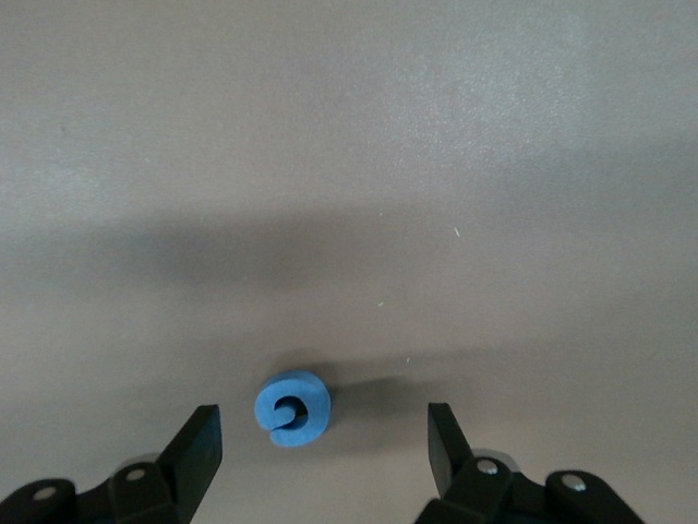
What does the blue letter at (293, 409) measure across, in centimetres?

Something like 3.3 centimetres.

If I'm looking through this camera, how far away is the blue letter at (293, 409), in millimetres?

180 millimetres from the camera.

